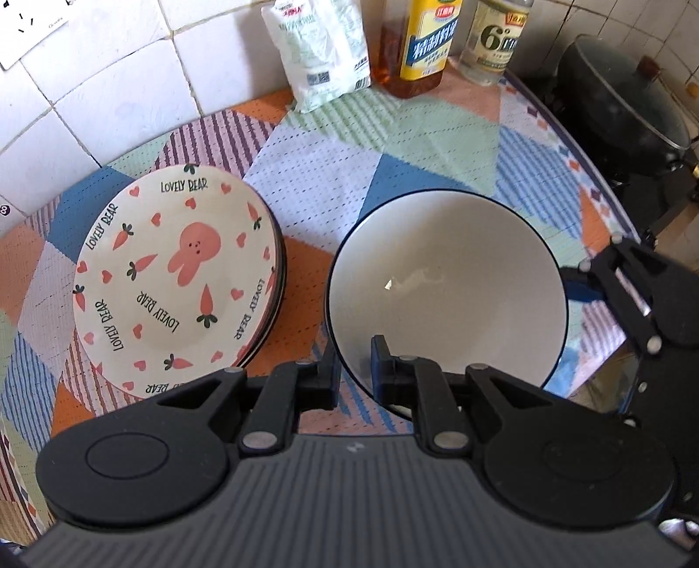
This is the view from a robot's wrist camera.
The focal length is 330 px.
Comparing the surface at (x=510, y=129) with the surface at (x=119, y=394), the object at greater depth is the surface at (x=510, y=129).
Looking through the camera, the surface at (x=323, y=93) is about 12.3 in away.
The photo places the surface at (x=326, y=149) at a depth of 12.6 in.
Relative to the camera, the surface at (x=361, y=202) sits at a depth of 11.8 in.
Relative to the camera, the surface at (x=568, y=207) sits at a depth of 12.4 in.
